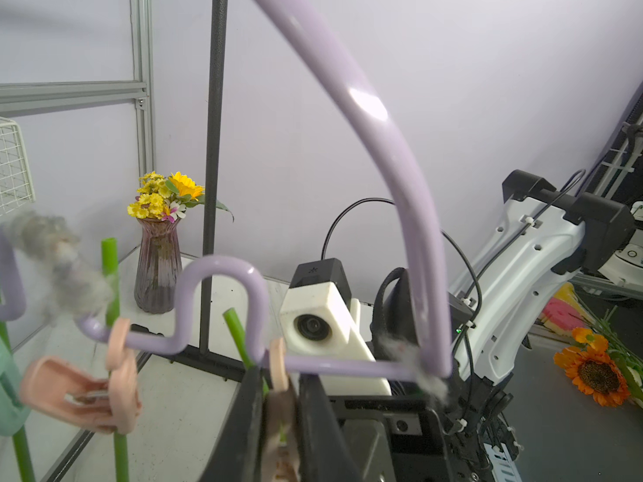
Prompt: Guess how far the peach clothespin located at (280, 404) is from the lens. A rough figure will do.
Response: 8 cm

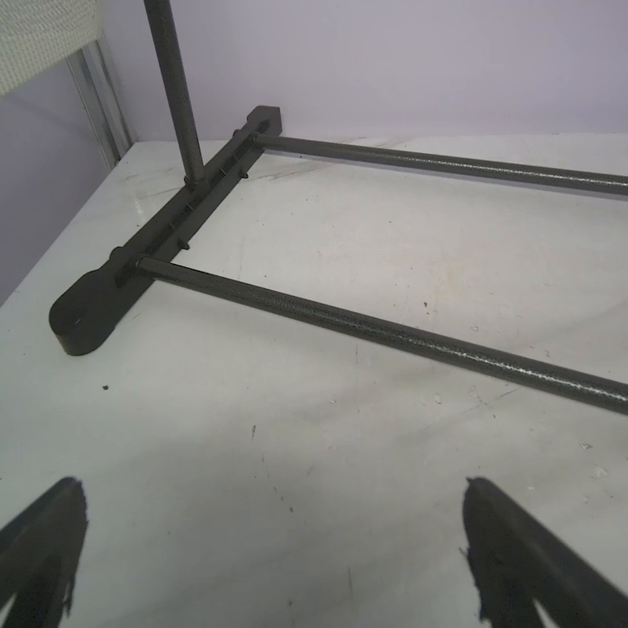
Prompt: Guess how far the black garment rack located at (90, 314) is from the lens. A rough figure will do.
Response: 23 cm

